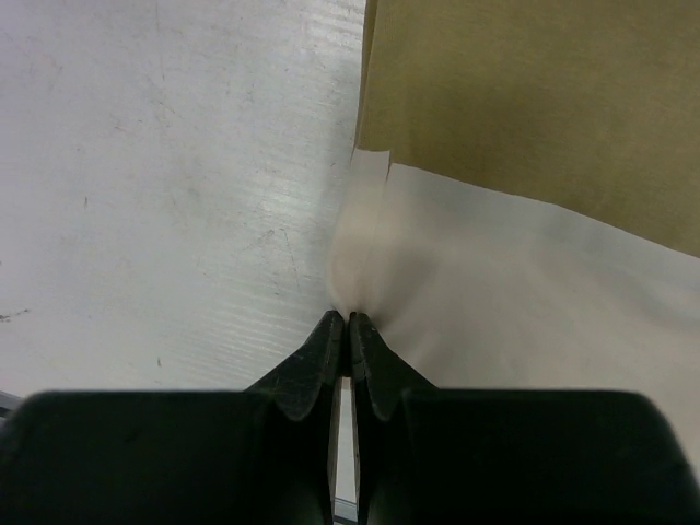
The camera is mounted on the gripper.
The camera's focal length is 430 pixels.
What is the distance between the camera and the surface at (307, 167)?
13.4cm.
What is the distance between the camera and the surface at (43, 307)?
16.7cm.
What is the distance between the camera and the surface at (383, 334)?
15.1cm.
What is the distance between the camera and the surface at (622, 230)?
12.5cm.
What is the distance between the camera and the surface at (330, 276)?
14.5cm.
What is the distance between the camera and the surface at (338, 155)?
13.1cm.
